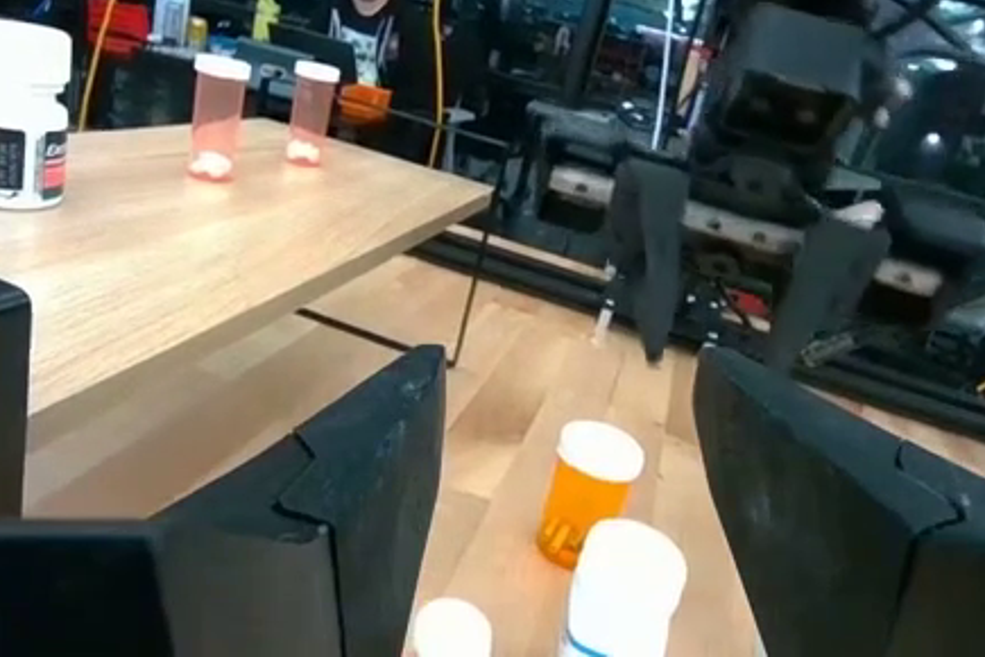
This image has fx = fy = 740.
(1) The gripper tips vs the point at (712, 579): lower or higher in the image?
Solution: higher
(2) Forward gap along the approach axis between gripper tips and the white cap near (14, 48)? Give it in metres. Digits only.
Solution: 0.176
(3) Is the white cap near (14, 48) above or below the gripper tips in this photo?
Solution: above
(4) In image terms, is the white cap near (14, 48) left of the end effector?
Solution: yes
